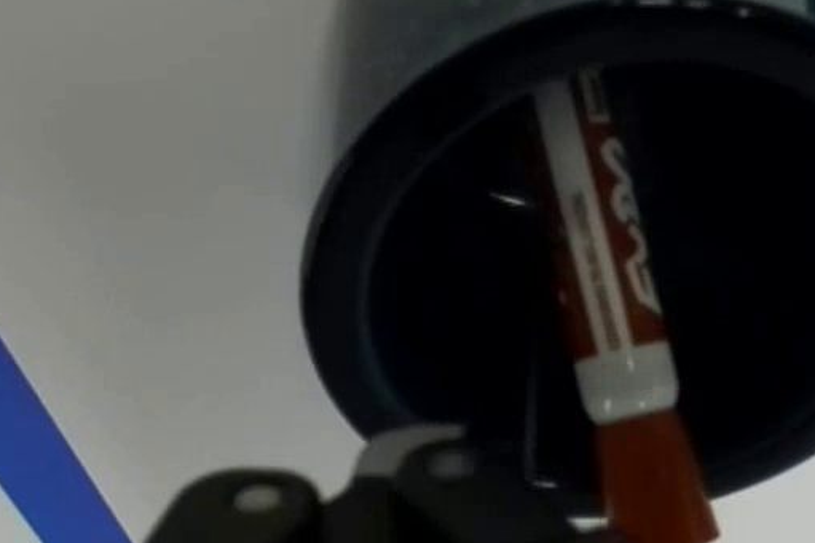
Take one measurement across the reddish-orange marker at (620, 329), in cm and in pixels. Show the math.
True span: about 1.6 cm
Edge pixels: (568, 342), (662, 319)
Span in pixels = sqrt((662 - 568)^2 + (342 - 319)^2) = 97 px
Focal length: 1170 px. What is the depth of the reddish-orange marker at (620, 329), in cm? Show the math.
Depth = focal length * true span / span in pixels = 1170 * 1.6 / 97 = 19.3 cm
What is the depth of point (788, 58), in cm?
15.5
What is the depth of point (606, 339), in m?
0.194
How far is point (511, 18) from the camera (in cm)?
15.0
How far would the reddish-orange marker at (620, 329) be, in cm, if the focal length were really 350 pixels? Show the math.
Depth = focal length * true span / span in pixels = 350 * 1.6 / 97 = 5.8 cm
